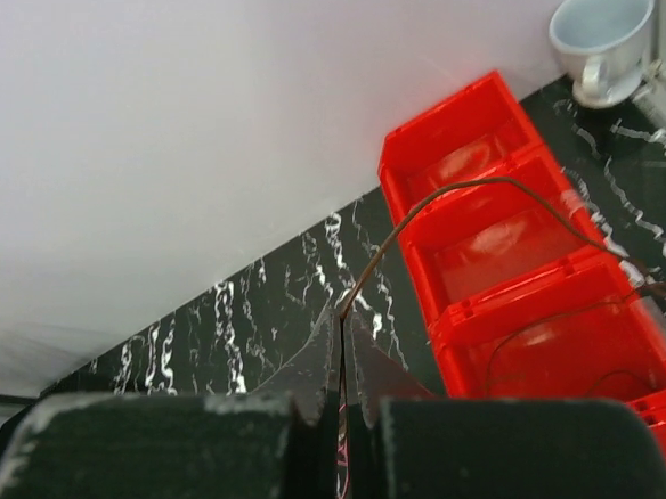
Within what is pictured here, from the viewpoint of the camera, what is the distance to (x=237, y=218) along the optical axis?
0.61 m

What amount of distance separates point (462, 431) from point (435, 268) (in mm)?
478

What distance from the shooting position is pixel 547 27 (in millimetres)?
468

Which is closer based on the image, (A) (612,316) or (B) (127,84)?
(A) (612,316)

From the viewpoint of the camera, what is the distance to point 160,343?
2.443 ft

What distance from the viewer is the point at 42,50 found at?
385mm

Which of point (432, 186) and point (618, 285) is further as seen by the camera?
point (432, 186)

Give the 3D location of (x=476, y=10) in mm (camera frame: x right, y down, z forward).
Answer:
(140, -233, 436)

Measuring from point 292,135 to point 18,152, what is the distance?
10.86 inches

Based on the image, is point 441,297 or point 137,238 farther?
point 137,238

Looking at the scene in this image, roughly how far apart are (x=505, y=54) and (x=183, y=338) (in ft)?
1.98

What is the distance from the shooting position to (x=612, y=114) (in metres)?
0.47

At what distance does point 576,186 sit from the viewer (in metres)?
0.46

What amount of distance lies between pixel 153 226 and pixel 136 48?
24.1 centimetres

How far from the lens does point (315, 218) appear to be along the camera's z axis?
2.112 feet

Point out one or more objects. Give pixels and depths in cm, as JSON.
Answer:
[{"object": "white cup", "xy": [604, 31], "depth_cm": 42.6}]

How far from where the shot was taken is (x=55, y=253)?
58.2 cm

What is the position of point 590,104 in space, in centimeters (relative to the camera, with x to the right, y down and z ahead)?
(28.2, -16.0, 48.1)
